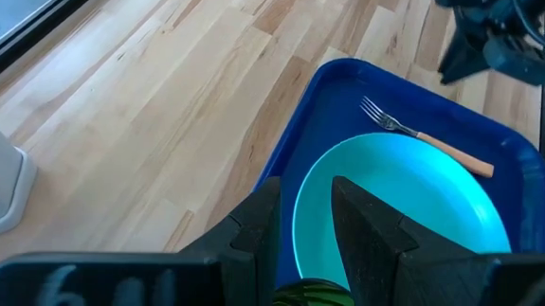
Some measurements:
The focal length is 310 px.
Q1. Report the distance the fork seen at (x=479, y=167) lies ahead of the fingertips along the gripper's heading.
A. 6.3 inches
B. 11.2 inches
A1. B

Q2. i need the depth for the tray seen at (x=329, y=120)
A. 30.9 inches
B. 17.3 inches
C. 55.0 inches
A2. B

Q3. Would you say the tray is left or right of the gripper?
A. left
B. right
A3. B

Q4. am i left of the fork
A. Yes
B. No
A4. A

